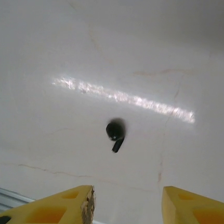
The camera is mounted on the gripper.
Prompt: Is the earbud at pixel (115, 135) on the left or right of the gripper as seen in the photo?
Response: Should be left.

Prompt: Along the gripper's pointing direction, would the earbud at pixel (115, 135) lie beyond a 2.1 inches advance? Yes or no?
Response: yes

